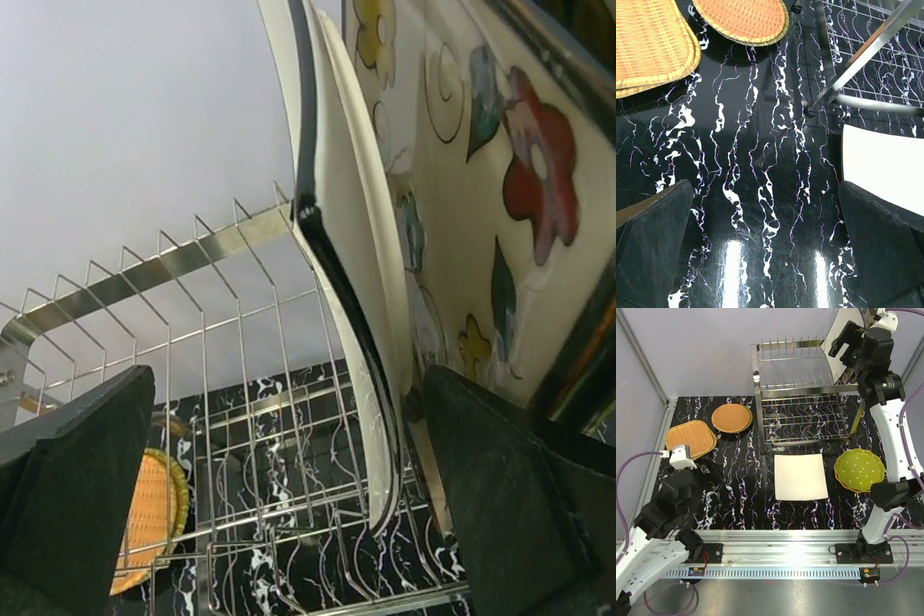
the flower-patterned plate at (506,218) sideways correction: 54 mm right
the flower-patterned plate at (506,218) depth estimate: 123 mm
